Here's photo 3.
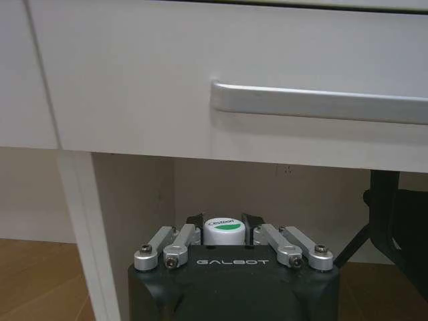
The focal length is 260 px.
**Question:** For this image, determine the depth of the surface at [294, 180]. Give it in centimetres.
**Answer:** 70.4 centimetres

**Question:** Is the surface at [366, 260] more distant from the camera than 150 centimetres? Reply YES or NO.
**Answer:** NO

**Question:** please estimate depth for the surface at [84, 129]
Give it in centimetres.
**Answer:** 21.0 centimetres

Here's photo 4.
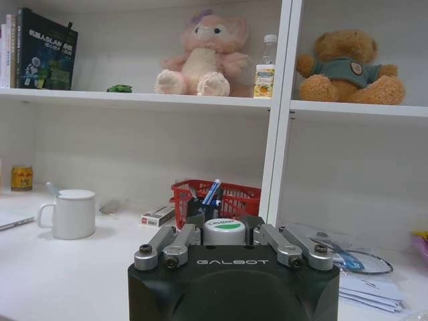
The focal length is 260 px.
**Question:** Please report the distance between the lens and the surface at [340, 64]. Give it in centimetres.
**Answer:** 60.7 centimetres

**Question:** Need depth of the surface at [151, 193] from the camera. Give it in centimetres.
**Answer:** 91.2 centimetres

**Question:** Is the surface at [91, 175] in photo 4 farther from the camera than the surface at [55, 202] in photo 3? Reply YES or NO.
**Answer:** YES

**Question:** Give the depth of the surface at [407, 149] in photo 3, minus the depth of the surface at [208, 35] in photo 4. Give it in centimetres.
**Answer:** -48.3 centimetres

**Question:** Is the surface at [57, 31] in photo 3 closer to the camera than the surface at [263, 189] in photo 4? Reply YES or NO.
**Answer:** YES

